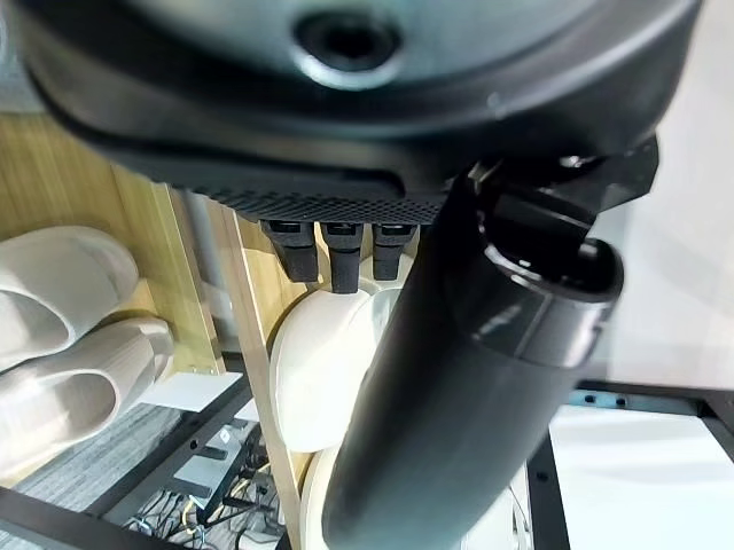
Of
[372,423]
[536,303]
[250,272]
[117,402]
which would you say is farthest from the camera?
[117,402]

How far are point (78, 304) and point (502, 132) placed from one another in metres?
0.396

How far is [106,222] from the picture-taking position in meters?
0.377

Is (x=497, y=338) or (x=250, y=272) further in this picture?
(x=250, y=272)

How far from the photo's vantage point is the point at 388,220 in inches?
3.50

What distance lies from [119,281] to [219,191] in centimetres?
38.7

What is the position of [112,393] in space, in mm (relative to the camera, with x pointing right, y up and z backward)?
(-257, -99, -332)

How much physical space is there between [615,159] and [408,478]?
67 millimetres

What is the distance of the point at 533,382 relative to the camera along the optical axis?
5.3 cm

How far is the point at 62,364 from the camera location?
0.310 m

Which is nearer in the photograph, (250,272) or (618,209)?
(250,272)

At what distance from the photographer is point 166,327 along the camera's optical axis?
0.413 m

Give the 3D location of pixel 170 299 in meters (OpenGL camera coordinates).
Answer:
(-0.250, -0.013, -0.410)

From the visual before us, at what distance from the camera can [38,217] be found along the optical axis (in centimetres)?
33.8

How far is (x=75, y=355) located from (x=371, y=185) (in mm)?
388

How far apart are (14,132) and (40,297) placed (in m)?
0.174

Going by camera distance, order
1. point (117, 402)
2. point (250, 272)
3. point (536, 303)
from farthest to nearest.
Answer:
point (117, 402) → point (250, 272) → point (536, 303)

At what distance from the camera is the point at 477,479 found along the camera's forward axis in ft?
0.218

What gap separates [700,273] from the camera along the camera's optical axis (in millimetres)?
342

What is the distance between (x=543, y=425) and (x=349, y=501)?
46 mm

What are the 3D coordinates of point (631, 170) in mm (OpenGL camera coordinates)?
(41, 20, -58)

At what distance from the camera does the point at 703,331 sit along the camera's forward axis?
0.370 metres

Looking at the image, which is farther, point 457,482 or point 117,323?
point 117,323
